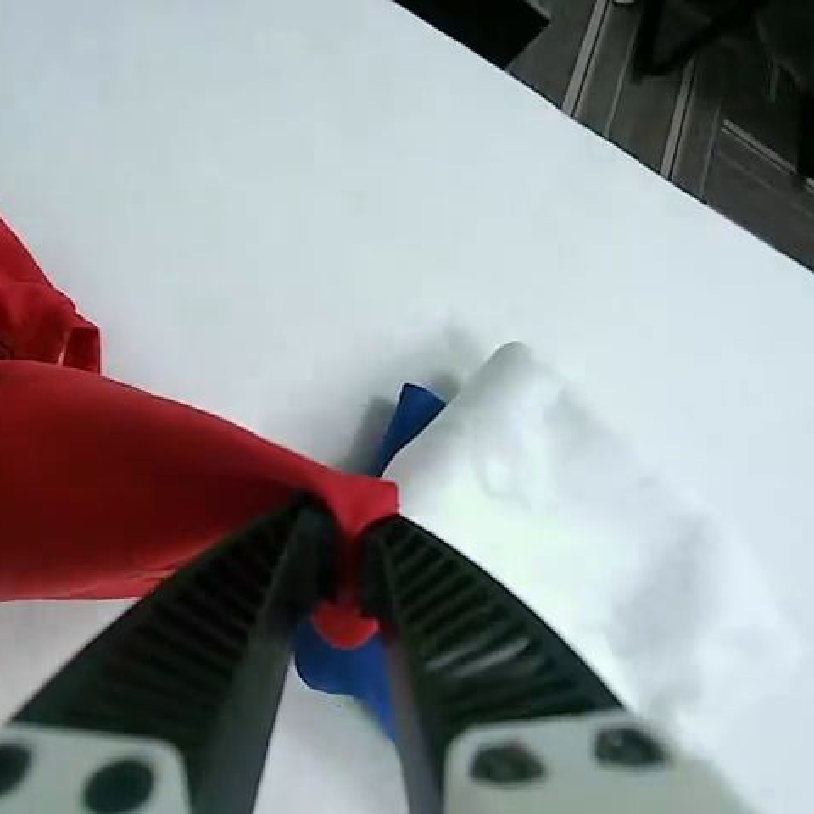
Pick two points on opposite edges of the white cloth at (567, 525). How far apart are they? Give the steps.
Physical size ≈ 16.1 cm
Edges: (443, 411), (755, 698)
Size in the image = √((755 - 443)² + (698 - 411)²) = 424 px
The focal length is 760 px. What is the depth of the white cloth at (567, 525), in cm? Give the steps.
Distance from the camera = focal length · physical size / size in the image = 760 · 16.1 / 424 = 28.9 cm
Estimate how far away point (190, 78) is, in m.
0.331
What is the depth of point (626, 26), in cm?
154.1
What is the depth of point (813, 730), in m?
0.356
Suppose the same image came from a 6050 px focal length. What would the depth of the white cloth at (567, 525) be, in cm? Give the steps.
Distance from the camera = focal length · physical size / size in the image = 6050 · 16.1 / 424 = 229.7 cm
